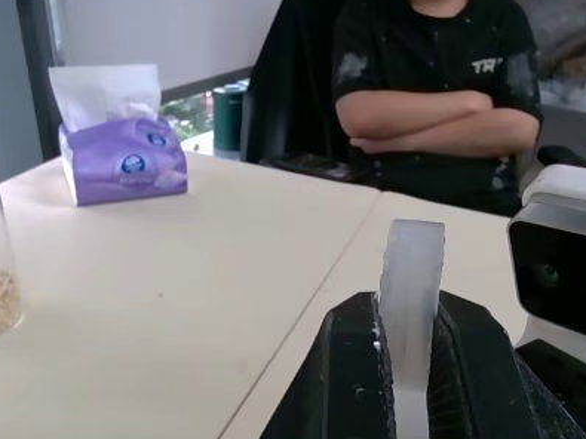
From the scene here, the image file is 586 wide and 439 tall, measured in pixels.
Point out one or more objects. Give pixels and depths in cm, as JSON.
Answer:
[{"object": "seated person", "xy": [439, 51], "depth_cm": 108.8}]

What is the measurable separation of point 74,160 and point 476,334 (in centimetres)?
55.8

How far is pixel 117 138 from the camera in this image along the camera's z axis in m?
0.604

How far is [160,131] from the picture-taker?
629 millimetres

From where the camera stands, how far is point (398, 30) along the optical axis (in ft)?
3.589

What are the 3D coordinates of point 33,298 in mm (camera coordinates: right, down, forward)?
(-199, 62, 462)

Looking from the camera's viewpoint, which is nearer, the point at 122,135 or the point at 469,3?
the point at 122,135

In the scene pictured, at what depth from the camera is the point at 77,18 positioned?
3.042ft

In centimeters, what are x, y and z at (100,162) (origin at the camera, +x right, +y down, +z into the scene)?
(-18.5, -5.4, 58.8)

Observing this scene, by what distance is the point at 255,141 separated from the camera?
4.164 feet

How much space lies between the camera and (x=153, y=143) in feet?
2.020

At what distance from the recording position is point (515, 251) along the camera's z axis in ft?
0.579

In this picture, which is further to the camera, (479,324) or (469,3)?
(469,3)

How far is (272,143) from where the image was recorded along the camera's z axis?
1262 mm

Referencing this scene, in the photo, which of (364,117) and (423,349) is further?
(364,117)

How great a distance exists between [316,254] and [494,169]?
64.5cm

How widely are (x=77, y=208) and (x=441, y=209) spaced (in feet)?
1.259

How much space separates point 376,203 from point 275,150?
0.634m
